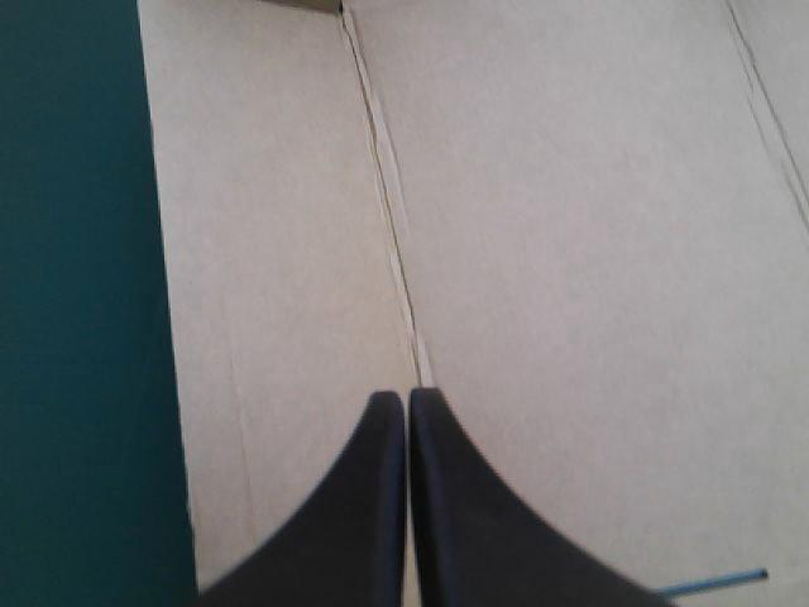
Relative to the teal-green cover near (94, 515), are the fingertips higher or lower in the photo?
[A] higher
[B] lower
A
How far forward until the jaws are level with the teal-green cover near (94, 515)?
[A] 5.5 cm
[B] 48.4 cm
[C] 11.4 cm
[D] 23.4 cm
C
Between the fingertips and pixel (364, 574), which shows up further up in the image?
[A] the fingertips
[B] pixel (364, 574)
A
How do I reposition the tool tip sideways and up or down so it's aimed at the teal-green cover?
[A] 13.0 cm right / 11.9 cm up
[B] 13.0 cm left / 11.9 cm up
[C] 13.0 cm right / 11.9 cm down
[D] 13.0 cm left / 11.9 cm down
D
